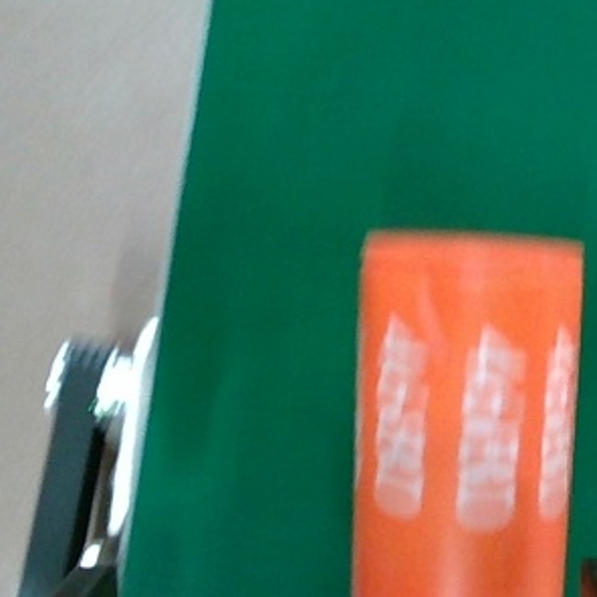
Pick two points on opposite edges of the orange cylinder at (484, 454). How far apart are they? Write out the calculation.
Physical size ≈ 4.4 cm
Edge pixels: (358, 449), (571, 458)
Size in pixels = sqrt((571 - 358)^2 + (458 - 449)^2) = 213 px
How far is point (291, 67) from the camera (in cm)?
17.2
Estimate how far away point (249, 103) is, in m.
0.17
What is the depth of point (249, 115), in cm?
17.2
